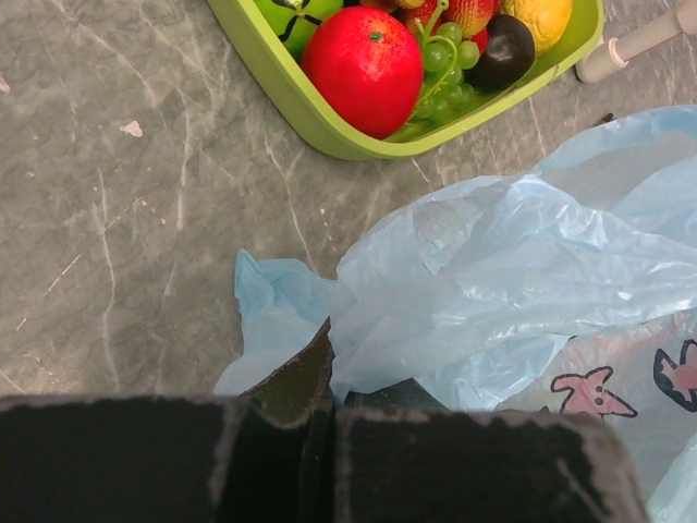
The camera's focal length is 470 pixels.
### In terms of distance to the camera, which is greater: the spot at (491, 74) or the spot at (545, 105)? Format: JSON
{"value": "spot at (545, 105)"}

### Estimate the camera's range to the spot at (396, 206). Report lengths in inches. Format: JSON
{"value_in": 15.2}

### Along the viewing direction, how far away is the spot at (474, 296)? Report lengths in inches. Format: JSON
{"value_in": 3.7}

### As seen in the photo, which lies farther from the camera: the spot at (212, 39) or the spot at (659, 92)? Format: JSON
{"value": "spot at (659, 92)"}

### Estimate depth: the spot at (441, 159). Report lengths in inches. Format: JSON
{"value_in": 16.4}

